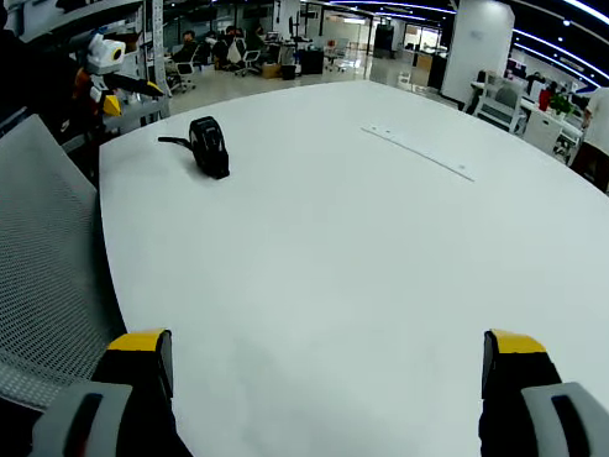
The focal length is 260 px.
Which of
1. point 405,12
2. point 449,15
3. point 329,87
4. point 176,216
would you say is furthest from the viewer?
point 405,12

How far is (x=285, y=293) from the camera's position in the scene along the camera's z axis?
26.1 centimetres

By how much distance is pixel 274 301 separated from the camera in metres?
0.253

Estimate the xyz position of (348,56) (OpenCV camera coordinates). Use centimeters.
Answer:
(100.6, -402.6, 512.0)

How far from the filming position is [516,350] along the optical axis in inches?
2.82

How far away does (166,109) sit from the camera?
1018mm

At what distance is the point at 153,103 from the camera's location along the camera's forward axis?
0.975m

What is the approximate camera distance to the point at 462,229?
34.2cm

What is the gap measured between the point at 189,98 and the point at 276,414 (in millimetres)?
4149

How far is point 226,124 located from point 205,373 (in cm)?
57.2

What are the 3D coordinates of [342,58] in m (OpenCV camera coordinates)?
(0.816, -3.759, 4.895)

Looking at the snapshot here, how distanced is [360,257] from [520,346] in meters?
0.230

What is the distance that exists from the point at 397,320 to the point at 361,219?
15.4 cm

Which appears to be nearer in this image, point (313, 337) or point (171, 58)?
point (313, 337)

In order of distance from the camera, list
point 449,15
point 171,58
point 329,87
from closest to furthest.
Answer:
point 329,87, point 171,58, point 449,15

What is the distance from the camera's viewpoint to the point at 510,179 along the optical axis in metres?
0.474

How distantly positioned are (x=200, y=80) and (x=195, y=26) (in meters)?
2.140

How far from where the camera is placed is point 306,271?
28.4 centimetres

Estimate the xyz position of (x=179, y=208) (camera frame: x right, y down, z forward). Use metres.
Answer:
(-0.184, -0.028, 0.354)

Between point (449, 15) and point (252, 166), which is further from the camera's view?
point (449, 15)

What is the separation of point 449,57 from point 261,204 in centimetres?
560.8

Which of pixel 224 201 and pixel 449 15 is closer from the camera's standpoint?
pixel 224 201

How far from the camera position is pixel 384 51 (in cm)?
509.3
